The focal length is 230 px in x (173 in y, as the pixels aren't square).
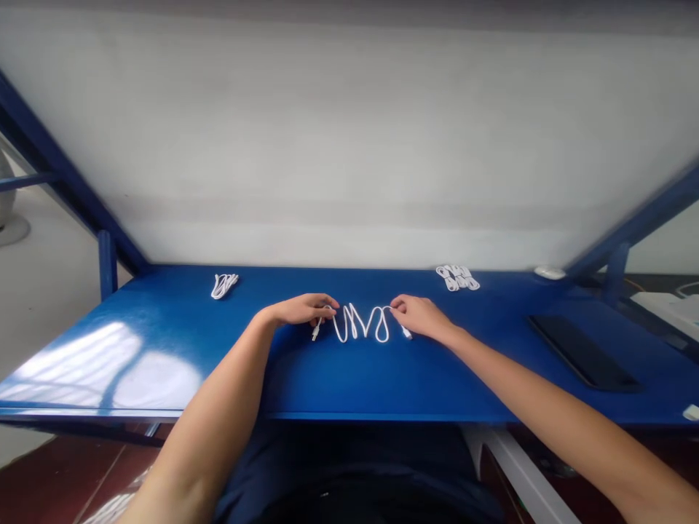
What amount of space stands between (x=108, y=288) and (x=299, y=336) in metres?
0.496

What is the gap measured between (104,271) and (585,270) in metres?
1.223

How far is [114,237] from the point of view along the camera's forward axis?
0.490m

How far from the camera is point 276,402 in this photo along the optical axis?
33.1cm

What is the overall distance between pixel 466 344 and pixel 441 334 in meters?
0.037

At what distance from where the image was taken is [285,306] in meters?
0.369

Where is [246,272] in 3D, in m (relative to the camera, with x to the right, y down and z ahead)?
(-0.270, 0.037, 0.586)

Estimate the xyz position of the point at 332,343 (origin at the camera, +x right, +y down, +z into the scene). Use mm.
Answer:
(-31, 190, 408)

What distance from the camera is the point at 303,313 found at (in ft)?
1.213

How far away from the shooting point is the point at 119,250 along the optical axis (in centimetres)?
50.9

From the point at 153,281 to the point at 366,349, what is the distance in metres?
0.551

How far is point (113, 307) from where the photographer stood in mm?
454

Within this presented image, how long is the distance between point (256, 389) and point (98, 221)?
56.4 centimetres

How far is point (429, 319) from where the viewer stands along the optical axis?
0.412m

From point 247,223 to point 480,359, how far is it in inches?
21.27

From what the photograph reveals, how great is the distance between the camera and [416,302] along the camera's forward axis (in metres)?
0.437

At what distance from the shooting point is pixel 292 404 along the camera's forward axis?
33.2 cm

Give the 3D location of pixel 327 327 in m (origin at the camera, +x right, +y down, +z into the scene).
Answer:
(-0.043, 0.160, 0.427)
